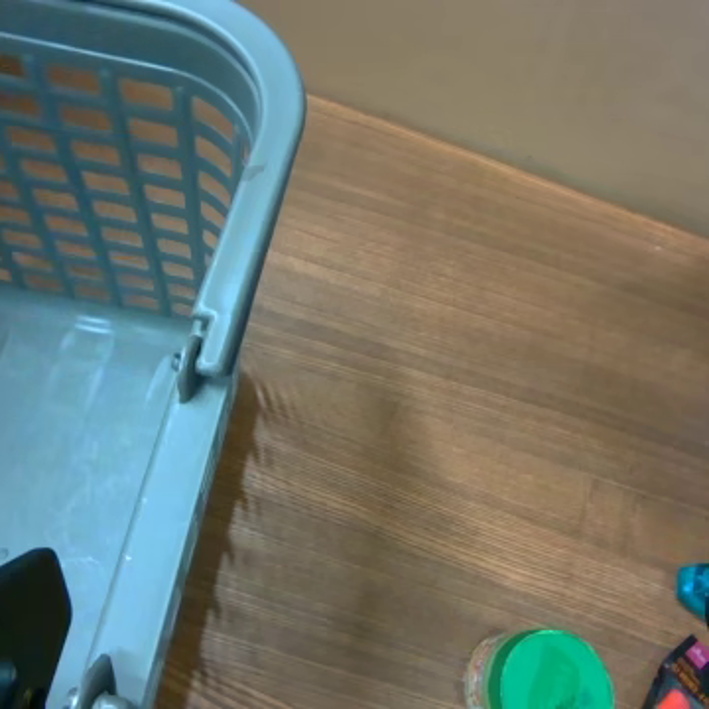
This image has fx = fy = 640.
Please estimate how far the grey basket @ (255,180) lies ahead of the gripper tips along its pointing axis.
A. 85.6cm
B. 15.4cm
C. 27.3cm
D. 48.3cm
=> B
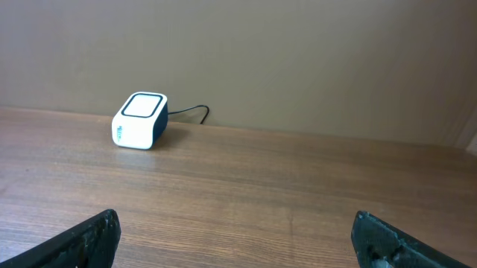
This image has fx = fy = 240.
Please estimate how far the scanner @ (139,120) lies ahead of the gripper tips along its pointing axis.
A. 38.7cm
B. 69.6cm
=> A
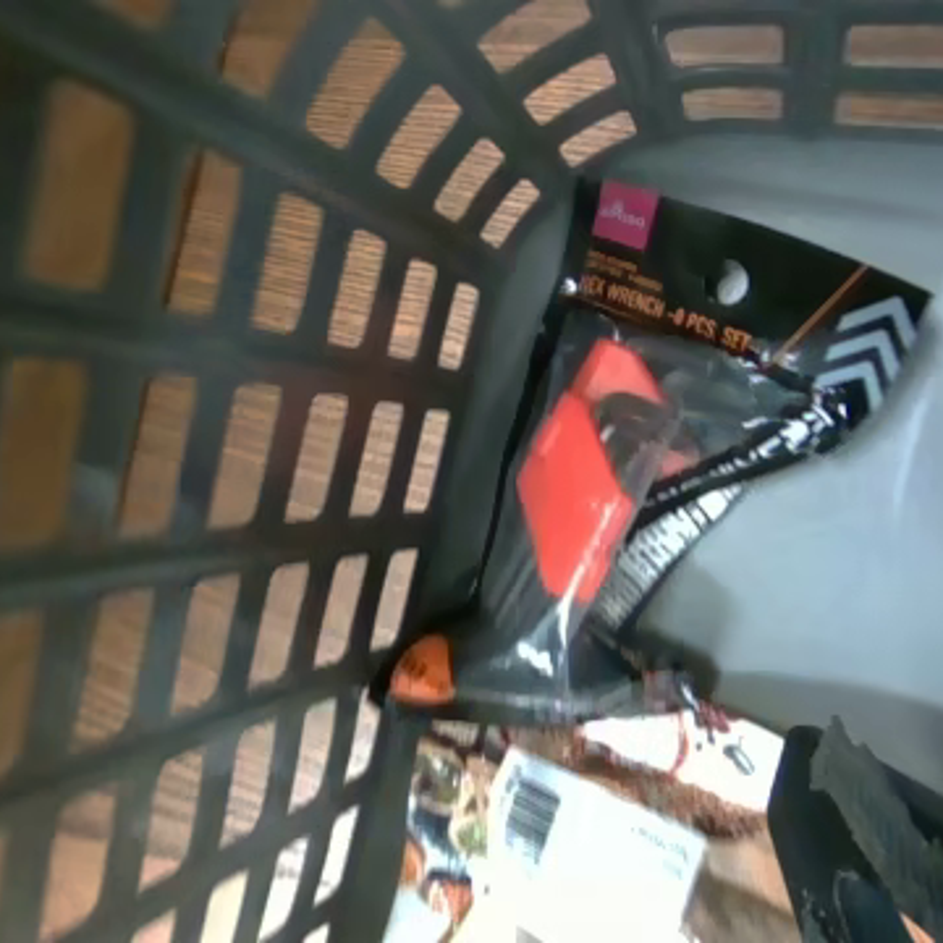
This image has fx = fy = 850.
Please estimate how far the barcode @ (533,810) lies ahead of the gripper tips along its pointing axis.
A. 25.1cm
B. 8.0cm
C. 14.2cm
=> B
